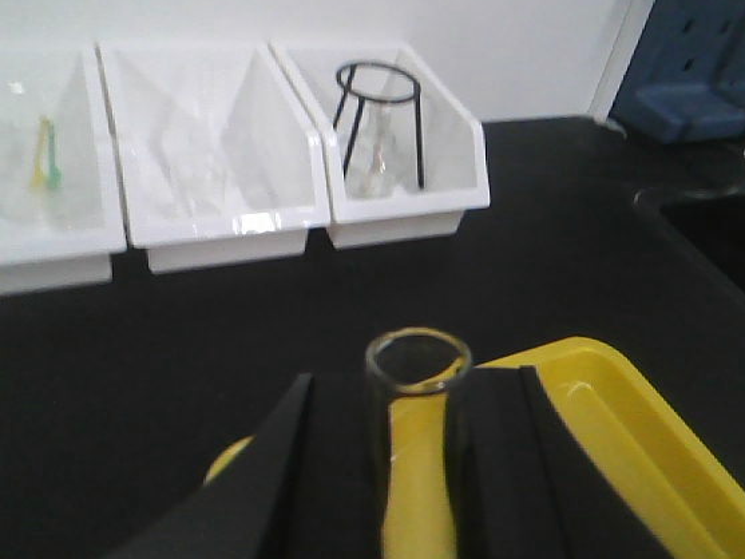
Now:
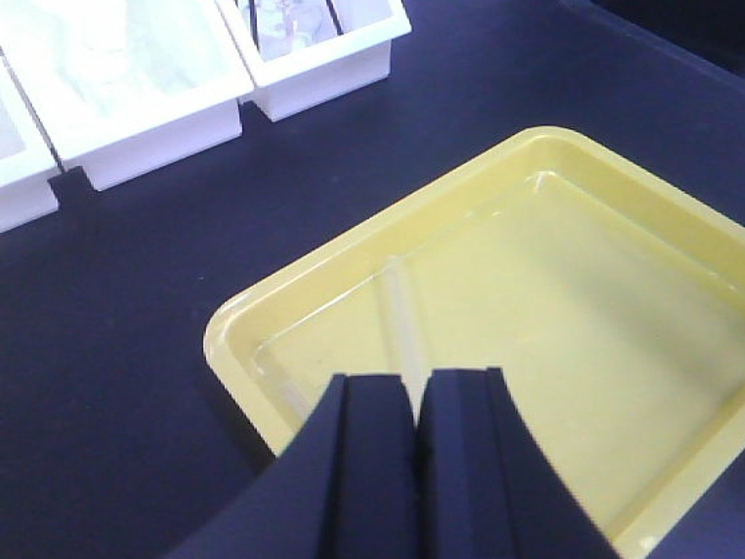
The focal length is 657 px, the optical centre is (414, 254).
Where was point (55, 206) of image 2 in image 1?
[107, 278]
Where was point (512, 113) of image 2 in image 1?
[563, 307]
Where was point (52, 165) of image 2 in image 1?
[122, 244]
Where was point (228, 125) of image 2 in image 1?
[293, 243]
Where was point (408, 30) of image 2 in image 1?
[486, 204]
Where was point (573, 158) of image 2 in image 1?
[613, 379]
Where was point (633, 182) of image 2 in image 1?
[667, 426]
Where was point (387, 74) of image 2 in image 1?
[453, 232]
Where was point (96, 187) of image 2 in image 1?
[153, 270]
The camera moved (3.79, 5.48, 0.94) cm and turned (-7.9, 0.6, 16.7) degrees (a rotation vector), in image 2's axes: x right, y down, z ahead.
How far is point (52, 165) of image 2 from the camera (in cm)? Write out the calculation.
In image 1: (122, 244)
Lens distortion: small
With the camera's turn undone = (122, 244) rotated by (7.9, -0.6, -16.7) degrees = (109, 240)
Disparity in y = 240 − 165 = 75 px
Pixels from centre = 240 − 254 = -14 px
Depth = (focal length × move down − pixels from centre × move ahead) ÷ disparity = (657 × 5.48 − (-14) × 0.94) ÷ 75 = (3600.36 − (-13.16)) ÷ 75 = 3613.52 ÷ 75 = 48.2 cm
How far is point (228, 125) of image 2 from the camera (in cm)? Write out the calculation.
In image 1: (293, 243)
Lens distortion: small
With the camera's turn undone = (293, 243) rotated by (7.9, -0.6, -16.7) degrees = (274, 190)
Disparity in y = 190 − 125 = 65 px
Pixels from centre = 190 − 254 = -64 px
Depth = (focal length × move down − pixels from centre × move ahead) ÷ disparity = (657 × 5.48 − (-64) × 0.94) ÷ 65 = (3600.36 − (-60.16)) ÷ 65 = 3660.52 ÷ 65 = 56.3 cm
